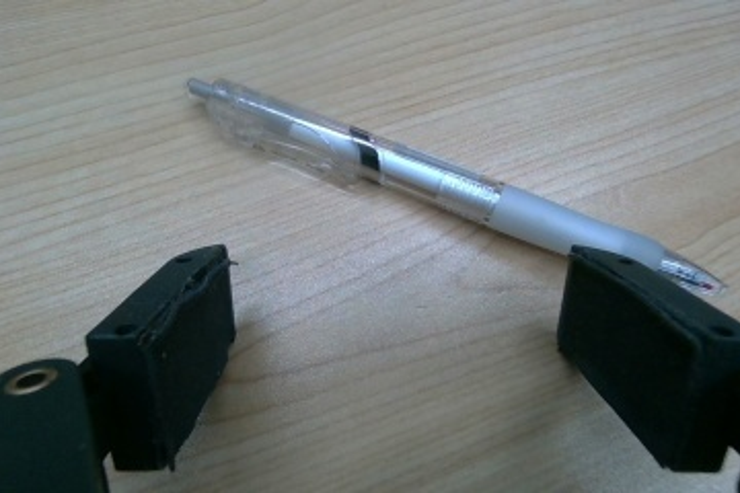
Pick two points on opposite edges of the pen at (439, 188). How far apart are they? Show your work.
Physical size ≈ 14.7 cm
Opposite edges: (206, 103), (717, 291)
Apparent size = √((717 − 206)² + (291 − 103)²) = 544 px
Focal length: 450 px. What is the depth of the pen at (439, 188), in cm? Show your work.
Depth = focal length × physical size ÷ apparent size = 450 × 14.7 ÷ 544 = 12.2 cm
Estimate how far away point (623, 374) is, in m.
0.074
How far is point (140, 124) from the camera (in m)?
0.136
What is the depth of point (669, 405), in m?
0.065
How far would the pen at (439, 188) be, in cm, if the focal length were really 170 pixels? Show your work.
Depth = focal length × physical size ÷ apparent size = 170 × 14.7 ÷ 544 = 4.6 cm
